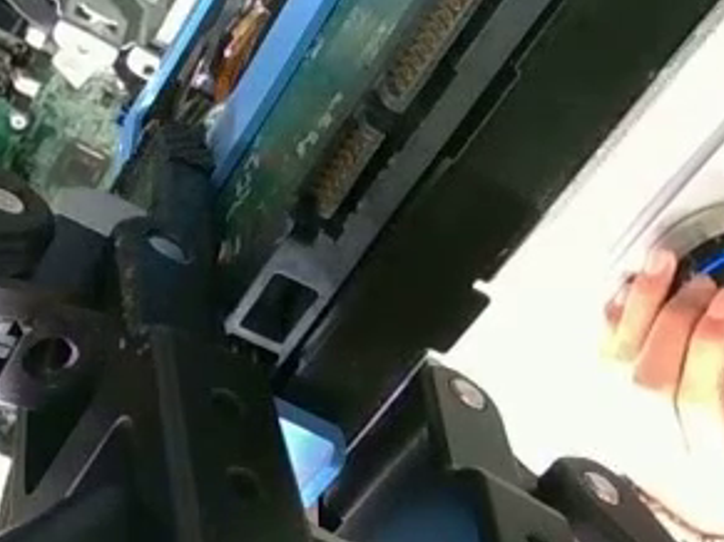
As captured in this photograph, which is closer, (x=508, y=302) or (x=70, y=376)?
(x=70, y=376)

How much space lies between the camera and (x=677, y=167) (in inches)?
18.84

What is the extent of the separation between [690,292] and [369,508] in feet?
1.235

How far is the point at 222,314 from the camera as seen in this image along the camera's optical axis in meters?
0.119

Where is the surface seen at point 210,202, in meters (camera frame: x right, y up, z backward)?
(-0.022, 0.010, -0.140)

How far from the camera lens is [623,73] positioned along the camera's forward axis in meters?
0.113

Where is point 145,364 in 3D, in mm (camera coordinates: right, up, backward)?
(-21, -9, -93)

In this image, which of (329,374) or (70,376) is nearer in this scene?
(70,376)

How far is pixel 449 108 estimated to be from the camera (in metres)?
0.114

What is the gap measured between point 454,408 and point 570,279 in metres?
0.393

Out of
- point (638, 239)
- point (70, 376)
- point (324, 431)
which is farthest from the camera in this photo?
point (638, 239)

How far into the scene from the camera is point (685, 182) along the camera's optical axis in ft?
1.585

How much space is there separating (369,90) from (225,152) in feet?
0.126

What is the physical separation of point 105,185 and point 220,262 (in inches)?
10.72

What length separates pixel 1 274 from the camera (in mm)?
101

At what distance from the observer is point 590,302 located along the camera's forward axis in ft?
1.676

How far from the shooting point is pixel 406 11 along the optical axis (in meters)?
0.111

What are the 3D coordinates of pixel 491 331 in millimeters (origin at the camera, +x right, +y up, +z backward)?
(63, -31, -512)

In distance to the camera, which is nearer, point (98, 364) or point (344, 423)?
point (98, 364)

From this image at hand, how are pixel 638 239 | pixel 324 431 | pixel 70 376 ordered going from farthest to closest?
pixel 638 239, pixel 324 431, pixel 70 376

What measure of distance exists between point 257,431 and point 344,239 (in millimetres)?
38

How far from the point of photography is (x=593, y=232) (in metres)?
0.491

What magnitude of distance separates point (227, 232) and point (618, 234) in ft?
1.263
